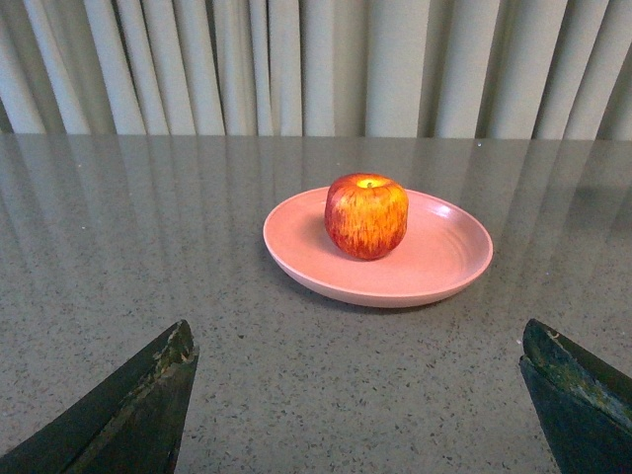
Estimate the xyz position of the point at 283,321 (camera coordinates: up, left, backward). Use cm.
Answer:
(-5.5, 2.2, -27.7)

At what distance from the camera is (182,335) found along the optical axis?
8.9cm

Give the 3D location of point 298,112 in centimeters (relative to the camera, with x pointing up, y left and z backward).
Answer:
(23.1, 3.0, -69.4)

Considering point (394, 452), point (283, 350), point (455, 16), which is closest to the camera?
point (394, 452)

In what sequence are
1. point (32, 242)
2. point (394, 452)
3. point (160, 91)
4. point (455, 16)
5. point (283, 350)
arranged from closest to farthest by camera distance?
point (394, 452), point (283, 350), point (32, 242), point (455, 16), point (160, 91)

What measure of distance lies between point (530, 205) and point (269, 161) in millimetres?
357

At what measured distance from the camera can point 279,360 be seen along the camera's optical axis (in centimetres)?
24.5

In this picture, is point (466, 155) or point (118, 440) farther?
point (466, 155)

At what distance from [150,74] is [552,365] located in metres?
0.726

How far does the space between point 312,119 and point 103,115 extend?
386 mm

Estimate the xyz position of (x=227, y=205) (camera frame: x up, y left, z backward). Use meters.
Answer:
(0.042, 0.100, -0.449)

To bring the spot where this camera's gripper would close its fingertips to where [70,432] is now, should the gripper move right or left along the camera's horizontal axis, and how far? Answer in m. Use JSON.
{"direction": "left", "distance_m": 0.049}

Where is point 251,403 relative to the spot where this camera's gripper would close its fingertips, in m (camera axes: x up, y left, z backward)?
(-0.067, 0.045, -0.116)

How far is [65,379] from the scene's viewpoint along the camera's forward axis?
9.07 inches

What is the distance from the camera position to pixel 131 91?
674mm

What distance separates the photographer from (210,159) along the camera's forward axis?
0.598m

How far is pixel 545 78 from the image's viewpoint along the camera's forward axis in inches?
26.02

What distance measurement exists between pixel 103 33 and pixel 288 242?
53.2cm

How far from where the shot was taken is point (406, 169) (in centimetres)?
57.2

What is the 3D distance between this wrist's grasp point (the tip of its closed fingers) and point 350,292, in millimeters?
166

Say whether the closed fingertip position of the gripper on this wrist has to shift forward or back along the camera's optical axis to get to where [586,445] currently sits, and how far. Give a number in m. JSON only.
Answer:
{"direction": "back", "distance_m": 0.024}

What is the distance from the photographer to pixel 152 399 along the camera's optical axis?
0.077 metres

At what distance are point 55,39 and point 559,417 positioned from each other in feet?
2.668

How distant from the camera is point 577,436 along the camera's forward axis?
3.14 inches

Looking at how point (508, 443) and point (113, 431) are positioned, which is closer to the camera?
point (113, 431)

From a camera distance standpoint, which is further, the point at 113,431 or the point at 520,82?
the point at 520,82
